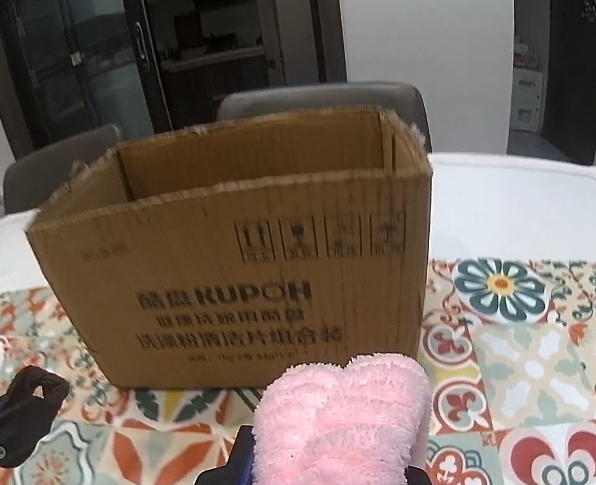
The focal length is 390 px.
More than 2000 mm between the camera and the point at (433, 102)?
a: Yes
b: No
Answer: b
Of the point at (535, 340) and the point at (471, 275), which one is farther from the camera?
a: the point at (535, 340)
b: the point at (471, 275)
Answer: b
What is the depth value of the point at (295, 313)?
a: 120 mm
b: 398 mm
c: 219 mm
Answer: c
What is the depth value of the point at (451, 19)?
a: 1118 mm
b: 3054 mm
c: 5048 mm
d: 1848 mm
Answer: a
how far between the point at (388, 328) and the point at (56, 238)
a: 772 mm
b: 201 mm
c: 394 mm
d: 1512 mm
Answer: b
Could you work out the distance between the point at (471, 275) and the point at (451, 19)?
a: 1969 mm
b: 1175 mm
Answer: b
